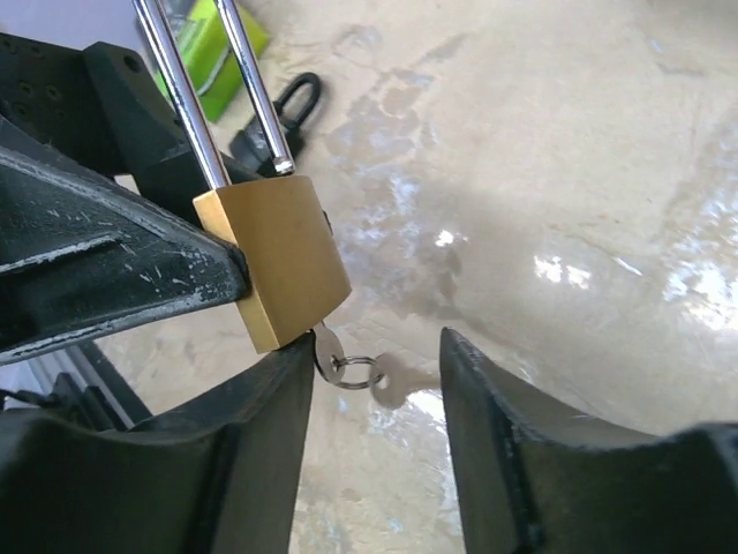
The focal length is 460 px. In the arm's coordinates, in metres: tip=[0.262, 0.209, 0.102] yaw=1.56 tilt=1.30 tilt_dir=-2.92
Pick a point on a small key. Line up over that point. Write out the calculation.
Small key: at (329, 351)
Going straight down, the gripper lands at: (373, 338)
Gap right in the image ≈ -0.016 m
Gap up in the image ≈ -0.003 m
Image right, in the arm's axes = (cos(yaw), sin(yaw)) = (cos(1.56), sin(1.56)) = (0.011, 1.000)
Image up, in the arm's axes = (-sin(yaw), cos(yaw)) = (-1.000, 0.011)
Move = gap right × image right + gap up × image up = -0.016 × (0.011, 1.000) + (-0.003) × (-1.000, 0.011) = (0.003, -0.016) m
Target = tip + move = (0.262, 0.209) + (0.003, -0.016) = (0.265, 0.193) m
Distance to move = √(0.003² + (-0.016)²) = 0.016 m
Lined up before the move (within 0.02 m)? 0.016 < 0.02, so yes
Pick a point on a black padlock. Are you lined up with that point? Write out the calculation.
Black padlock: at (249, 149)
Going straight down, the gripper lands at: (373, 338)
Gap right in the image ≈ -0.163 m
Gap up in the image ≈ 0.175 m
Image right, in the arm's axes = (cos(yaw), sin(yaw)) = (cos(1.56), sin(1.56)) = (0.011, 1.000)
Image up, in the arm's axes = (-sin(yaw), cos(yaw)) = (-1.000, 0.011)
Move = gap right × image right + gap up × image up = -0.163 × (0.011, 1.000) + 0.175 × (-1.000, 0.011) = (-0.177, -0.161) m
Target = tip + move = (0.262, 0.209) + (-0.177, -0.161) = (0.085, 0.048) m
Distance to move = √((-0.177)² + (-0.161)²) = 0.239 m
Lined up (within 0.02 m)? 0.239 ≥ 0.02, so no
